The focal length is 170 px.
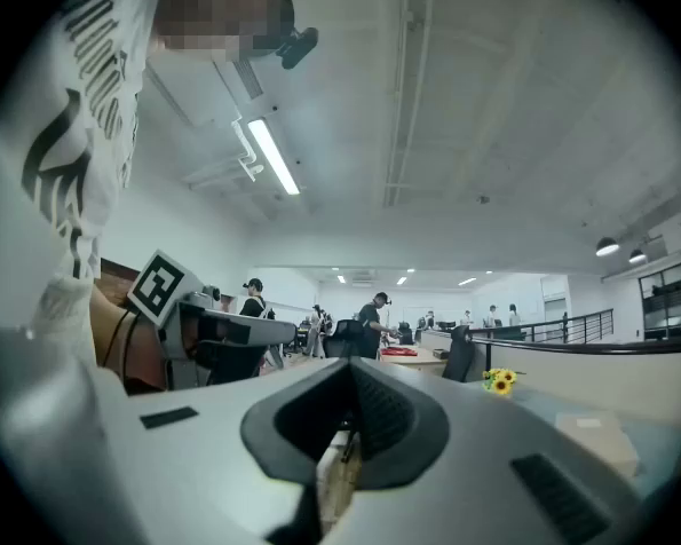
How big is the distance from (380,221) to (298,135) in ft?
6.803

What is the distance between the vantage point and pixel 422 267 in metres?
2.968

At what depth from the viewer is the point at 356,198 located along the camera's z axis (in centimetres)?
324.1

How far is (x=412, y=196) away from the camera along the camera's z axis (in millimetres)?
3052

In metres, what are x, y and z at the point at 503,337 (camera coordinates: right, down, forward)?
(3.190, 1.301, 2.462)

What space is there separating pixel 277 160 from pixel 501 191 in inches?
154.88

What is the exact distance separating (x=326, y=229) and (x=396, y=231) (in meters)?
1.381

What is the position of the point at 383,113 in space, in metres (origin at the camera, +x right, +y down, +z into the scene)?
(0.459, -1.773, 1.469)

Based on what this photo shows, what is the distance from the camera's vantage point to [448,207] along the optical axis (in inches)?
119.01

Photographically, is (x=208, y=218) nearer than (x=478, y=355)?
No

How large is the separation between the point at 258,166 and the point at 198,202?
1536 millimetres

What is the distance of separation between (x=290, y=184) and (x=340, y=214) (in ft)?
4.731

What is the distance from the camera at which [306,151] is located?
2229 millimetres

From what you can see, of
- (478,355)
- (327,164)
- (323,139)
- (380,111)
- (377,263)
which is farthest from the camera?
(377,263)

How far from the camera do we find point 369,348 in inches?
71.86

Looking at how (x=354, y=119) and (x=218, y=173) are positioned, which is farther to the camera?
(x=218, y=173)

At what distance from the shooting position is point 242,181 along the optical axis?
2629 mm

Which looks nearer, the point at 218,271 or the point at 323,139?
the point at 323,139

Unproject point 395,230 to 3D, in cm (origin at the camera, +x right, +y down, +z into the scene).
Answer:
(105.7, -81.1, 316.2)

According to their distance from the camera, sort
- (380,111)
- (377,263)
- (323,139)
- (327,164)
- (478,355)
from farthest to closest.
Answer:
1. (377,263)
2. (327,164)
3. (323,139)
4. (380,111)
5. (478,355)

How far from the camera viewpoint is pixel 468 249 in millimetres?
2872

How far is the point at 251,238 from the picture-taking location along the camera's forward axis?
12.041 feet

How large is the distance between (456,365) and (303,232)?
3.292 meters
